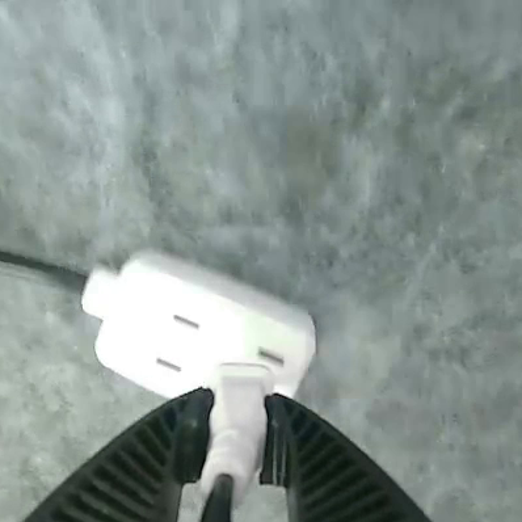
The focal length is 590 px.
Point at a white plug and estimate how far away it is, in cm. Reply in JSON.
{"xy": [180, 320], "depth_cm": 15.1}
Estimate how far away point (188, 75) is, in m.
0.140
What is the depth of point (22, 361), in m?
0.167
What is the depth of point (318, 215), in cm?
15.0
